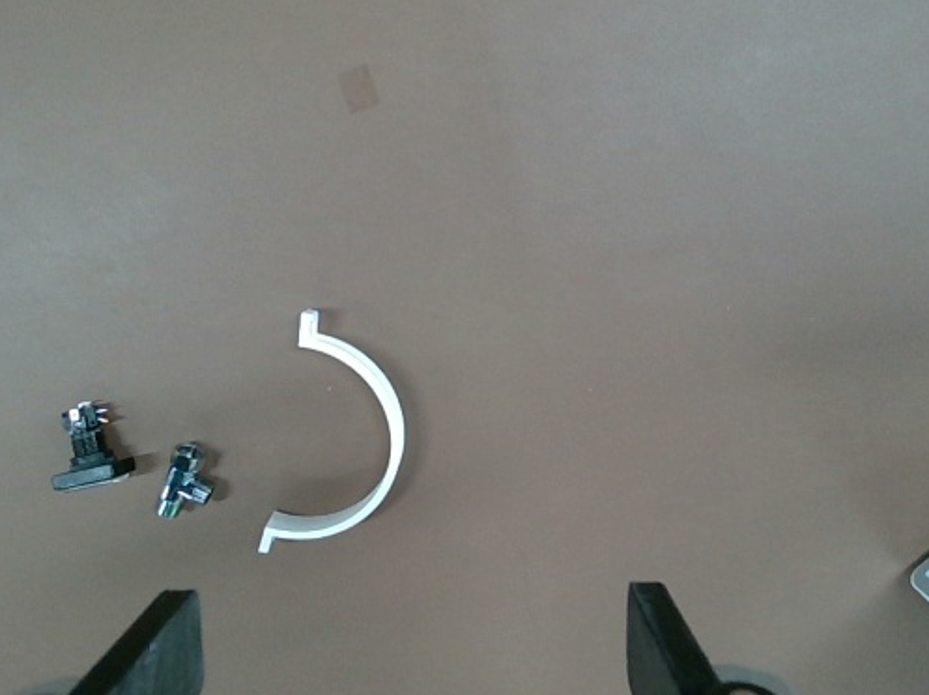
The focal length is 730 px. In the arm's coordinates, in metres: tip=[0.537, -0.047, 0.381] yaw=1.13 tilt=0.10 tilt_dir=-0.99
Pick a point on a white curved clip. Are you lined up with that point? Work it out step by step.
White curved clip: at (285, 525)
Spot straight below the gripper: (476, 322)
Error right in the image ≈ -0.155 m
Error up in the image ≈ -0.159 m
Image right, in the arm's axes = (cos(yaw), sin(yaw)) = (cos(1.13), sin(1.13)) = (0.427, 0.904)
Image up, in the arm's axes = (-sin(yaw), cos(yaw)) = (-0.904, 0.427)
Move = error right * image right + error up * image up = -0.155 * (0.427, 0.904) + (-0.159) * (-0.904, 0.427) = (0.078, -0.208) m
Goal = tip + move = (0.537, -0.047) + (0.078, -0.208) = (0.615, -0.255) m
Length of the move = sqrt(0.078^2 + (-0.208)^2) = 0.222 m
Lined up (within 0.02 m)? 0.222 >= 0.02, so no
